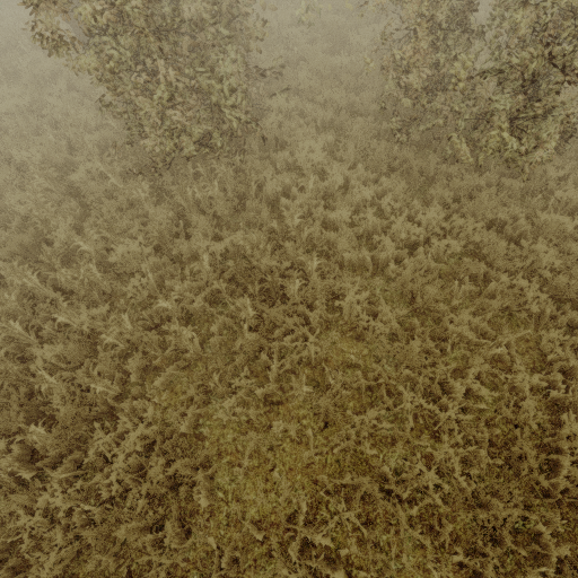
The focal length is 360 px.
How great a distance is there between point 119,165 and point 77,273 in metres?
2.68

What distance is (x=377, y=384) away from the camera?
200 inches

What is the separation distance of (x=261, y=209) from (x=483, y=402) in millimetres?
4769

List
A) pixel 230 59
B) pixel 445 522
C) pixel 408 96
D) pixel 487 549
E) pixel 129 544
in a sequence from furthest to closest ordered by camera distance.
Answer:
pixel 408 96 > pixel 230 59 > pixel 129 544 > pixel 445 522 > pixel 487 549

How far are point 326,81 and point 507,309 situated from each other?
19.6 ft

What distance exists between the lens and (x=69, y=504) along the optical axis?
4.54m

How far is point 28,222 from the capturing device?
7.01 m

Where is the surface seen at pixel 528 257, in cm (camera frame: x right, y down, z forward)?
(381, -50, 546)

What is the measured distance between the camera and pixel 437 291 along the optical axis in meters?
5.20

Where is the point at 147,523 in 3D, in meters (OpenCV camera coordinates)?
(-1.61, 2.68, 4.37)

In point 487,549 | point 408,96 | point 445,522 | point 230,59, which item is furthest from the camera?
point 408,96

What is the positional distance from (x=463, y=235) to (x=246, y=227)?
149 inches

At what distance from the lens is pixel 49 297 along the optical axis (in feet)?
20.1

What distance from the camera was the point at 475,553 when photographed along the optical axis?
158 inches

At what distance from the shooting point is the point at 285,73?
851 centimetres

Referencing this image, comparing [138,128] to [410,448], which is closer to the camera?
[410,448]

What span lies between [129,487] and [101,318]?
251cm

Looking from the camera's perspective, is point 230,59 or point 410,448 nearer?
point 410,448

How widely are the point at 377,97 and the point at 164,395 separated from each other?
762cm

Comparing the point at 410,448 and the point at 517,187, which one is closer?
the point at 410,448

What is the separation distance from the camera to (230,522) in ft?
14.7

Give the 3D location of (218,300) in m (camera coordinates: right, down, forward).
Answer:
(-1.13, 0.18, 6.00)

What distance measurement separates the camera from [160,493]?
4588 mm
